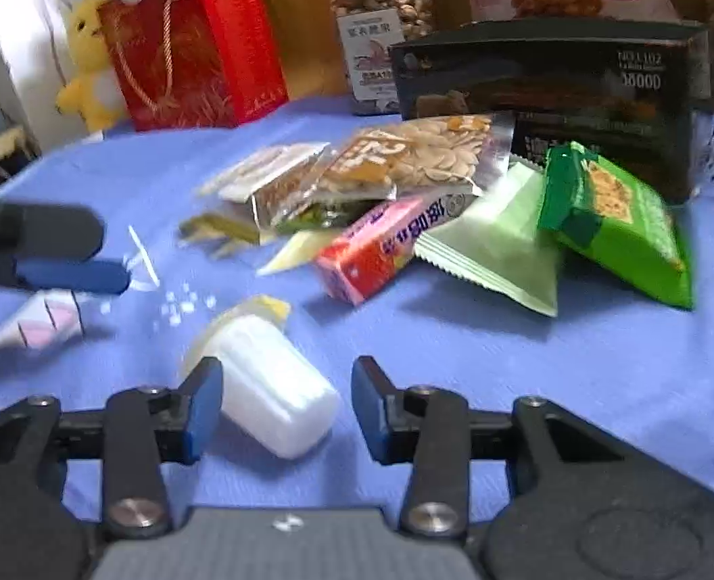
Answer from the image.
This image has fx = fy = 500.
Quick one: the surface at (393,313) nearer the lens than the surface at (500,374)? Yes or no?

No.

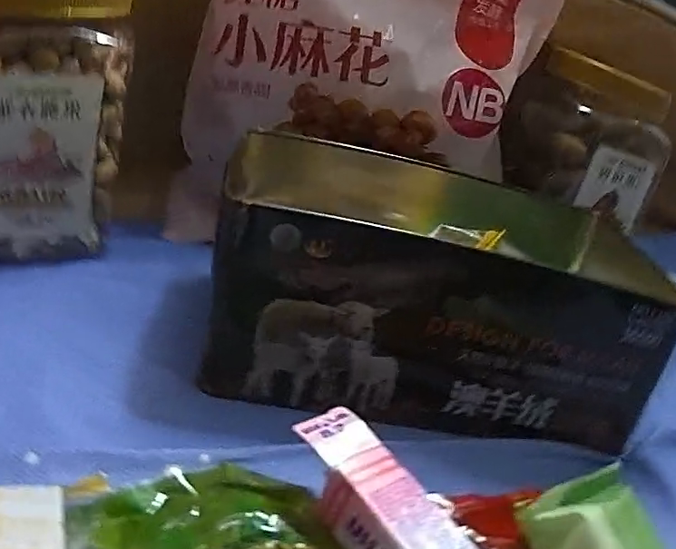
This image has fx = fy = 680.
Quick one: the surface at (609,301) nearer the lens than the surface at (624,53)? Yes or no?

Yes.

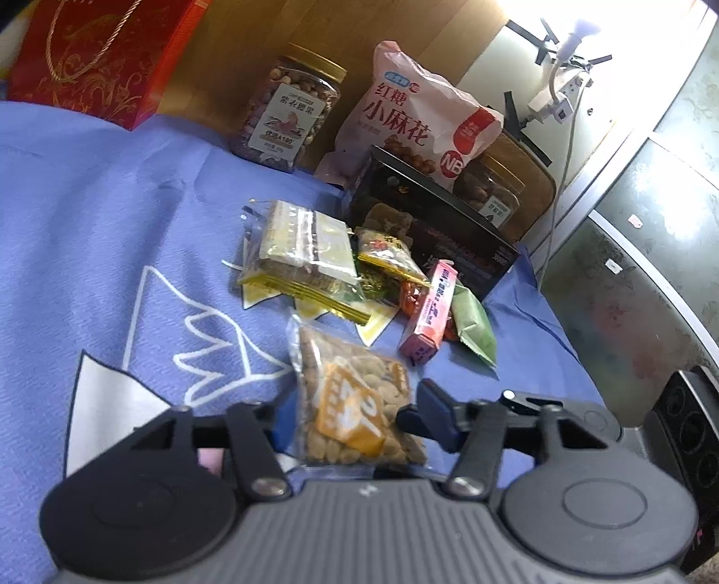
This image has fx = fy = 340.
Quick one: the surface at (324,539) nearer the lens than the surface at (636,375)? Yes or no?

Yes.

